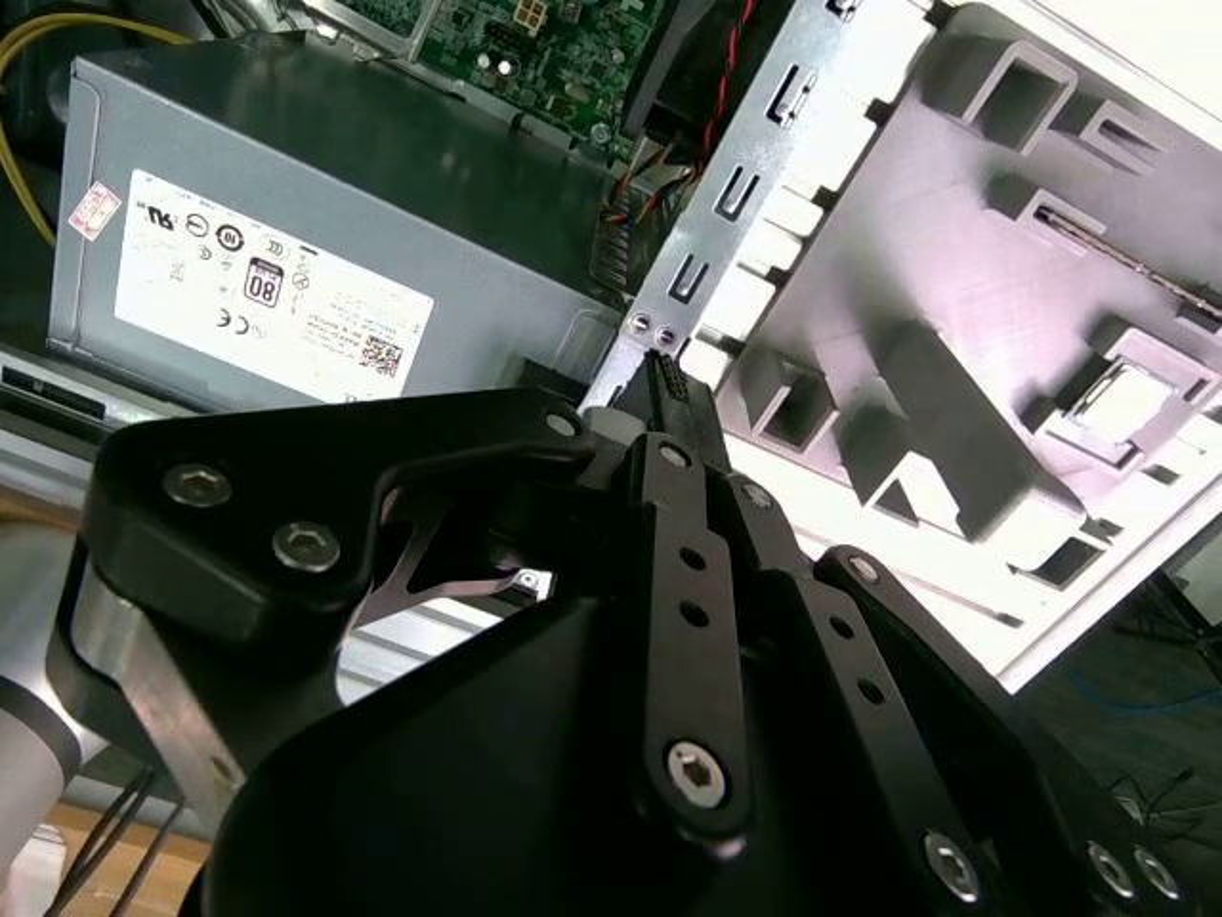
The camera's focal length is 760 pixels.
Question: how long the white label at (214, 281) is? No need to be exact. Reply in plain English.
Answer: It comes to about 8 centimeters.

Question: Depth to the grey power-supply box, please. No need to be exact. Reply in plain English.
Answer: The camera is 19 centimeters from the grey power-supply box.

